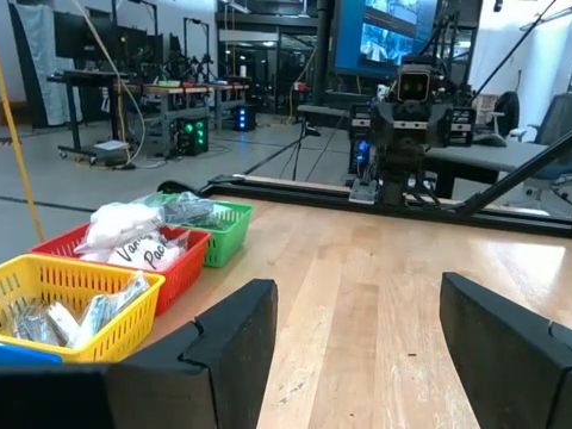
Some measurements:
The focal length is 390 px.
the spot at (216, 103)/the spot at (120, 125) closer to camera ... the spot at (120, 125)
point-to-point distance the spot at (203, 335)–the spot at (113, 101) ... 502 centimeters
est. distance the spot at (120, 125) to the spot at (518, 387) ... 504 centimeters
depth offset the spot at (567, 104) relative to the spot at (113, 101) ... -162 centimeters
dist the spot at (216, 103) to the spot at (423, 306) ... 568 centimeters
